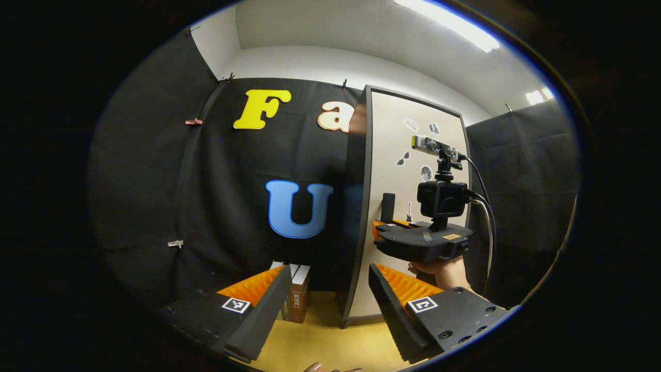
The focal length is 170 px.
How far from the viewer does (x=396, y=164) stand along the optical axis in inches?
15.70

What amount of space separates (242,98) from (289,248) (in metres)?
0.976

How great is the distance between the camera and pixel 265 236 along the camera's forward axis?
76.0 cm

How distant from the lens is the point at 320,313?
0.539 metres

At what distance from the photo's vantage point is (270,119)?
0.761m

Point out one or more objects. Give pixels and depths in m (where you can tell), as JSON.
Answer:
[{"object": "book", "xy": [299, 297], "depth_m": 0.458}, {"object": "tabletop", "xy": [330, 341]}]

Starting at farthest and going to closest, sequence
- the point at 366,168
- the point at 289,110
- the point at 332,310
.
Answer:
1. the point at 289,110
2. the point at 332,310
3. the point at 366,168

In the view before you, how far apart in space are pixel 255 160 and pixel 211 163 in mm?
235

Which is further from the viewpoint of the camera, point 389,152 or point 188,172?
point 188,172

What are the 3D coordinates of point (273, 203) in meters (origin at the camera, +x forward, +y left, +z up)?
(0.773, 0.266, -0.060)

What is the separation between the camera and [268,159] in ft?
2.509

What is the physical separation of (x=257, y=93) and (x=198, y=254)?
1.083 meters

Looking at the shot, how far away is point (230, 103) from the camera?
69.2cm

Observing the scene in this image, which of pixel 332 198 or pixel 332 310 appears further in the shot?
pixel 332 198

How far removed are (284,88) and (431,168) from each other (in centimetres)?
90.9

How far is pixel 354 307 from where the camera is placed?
404 mm

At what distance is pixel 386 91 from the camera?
0.413 metres

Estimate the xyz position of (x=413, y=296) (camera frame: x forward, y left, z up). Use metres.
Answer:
(0.079, -0.057, -0.079)
